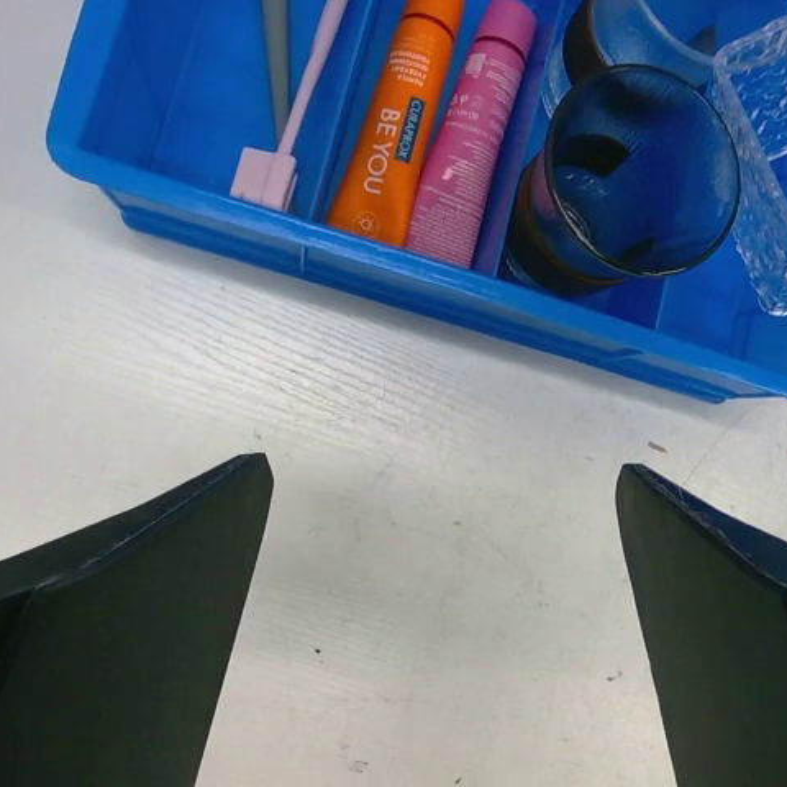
(1) Operator check: the orange toothpaste tube at x=379, y=187 left or right of TCP?
Solution: left
(2) In this image, is the blue bin at x=161, y=102 less than 20 inches from the tips of the fingers?
Solution: yes
(3) does the toothbrush at x=266, y=176 fall within 8.3 inches of gripper tips
Solution: yes
(4) Question for the scene: gripper goes 5 inches ahead in its facing direction — is the pink toothpaste tube at x=463, y=156 still beyond it?
Solution: yes
